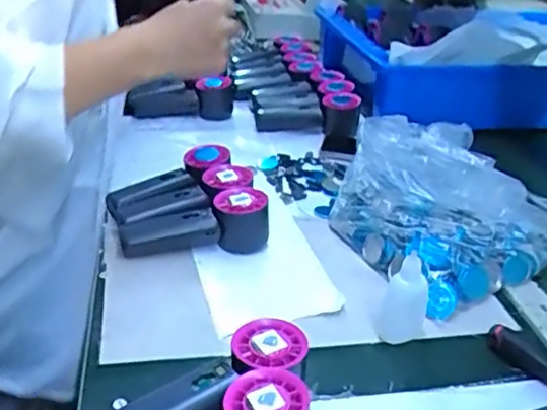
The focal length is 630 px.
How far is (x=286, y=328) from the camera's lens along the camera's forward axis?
19.25 inches

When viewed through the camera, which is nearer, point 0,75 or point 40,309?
point 0,75

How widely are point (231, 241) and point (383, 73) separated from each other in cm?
52.4

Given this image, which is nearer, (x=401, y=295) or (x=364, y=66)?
(x=401, y=295)

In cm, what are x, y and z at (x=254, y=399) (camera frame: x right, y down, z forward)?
(-1.3, 13.1, 42.1)

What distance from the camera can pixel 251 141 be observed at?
0.955 meters

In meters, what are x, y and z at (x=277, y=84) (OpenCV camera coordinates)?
(0.007, -0.216, 1.126)

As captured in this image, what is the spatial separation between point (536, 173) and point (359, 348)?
48.6 cm

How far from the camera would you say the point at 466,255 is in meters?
0.630

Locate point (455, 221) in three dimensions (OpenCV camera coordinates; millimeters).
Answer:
(190, 18, 665)

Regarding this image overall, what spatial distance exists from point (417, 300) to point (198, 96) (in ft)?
1.963

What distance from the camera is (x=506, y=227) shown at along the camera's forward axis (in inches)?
26.63

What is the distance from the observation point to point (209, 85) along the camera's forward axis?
39.80 inches

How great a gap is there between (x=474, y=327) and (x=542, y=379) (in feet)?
0.254

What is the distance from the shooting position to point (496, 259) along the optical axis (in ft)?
2.085

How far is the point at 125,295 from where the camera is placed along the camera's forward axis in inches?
23.87

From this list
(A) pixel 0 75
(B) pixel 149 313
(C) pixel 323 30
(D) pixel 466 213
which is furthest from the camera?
(C) pixel 323 30

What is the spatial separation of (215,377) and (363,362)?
146 millimetres

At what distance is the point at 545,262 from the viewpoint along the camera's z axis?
2.268 feet

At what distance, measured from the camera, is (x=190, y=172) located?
0.745 m

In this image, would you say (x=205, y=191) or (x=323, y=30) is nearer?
(x=205, y=191)

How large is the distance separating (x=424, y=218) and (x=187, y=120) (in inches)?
19.10

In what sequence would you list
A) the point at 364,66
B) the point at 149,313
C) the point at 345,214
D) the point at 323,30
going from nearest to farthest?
the point at 149,313 < the point at 345,214 < the point at 364,66 < the point at 323,30
